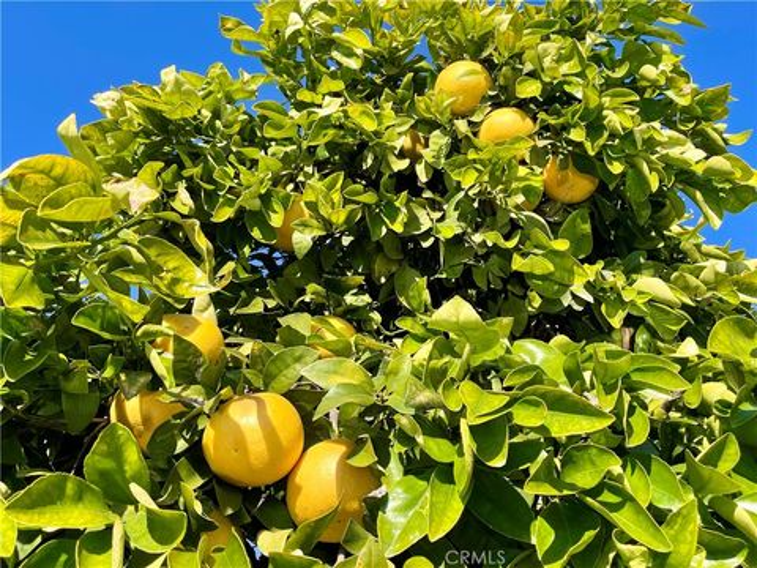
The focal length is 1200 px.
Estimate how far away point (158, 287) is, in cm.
126.2
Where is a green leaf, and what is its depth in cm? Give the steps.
Pixel: (59, 504)
Edge pixels: (8, 504), (106, 505)
Size in the image = sqrt((106 - 8)^2 + (505 - 504)^2) = 98 px
Actual size ≈ 9.5 cm
Distance = focal length * actual size / size in the image = 1200 * 9.5 / 98 = 116.3 cm
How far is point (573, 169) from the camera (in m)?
1.700
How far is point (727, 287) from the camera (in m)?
1.640
